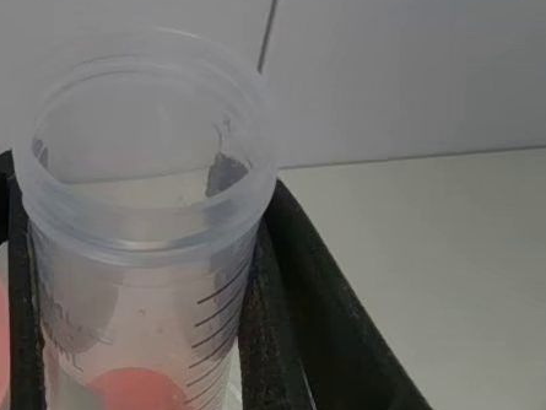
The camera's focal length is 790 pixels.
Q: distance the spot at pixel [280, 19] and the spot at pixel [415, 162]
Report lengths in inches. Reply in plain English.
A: Going straight from the spot at pixel [280, 19] to the spot at pixel [415, 162] covers 6.4 inches.
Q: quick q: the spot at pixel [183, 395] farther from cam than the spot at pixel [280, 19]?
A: no
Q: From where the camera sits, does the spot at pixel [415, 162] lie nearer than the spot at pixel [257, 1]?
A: no
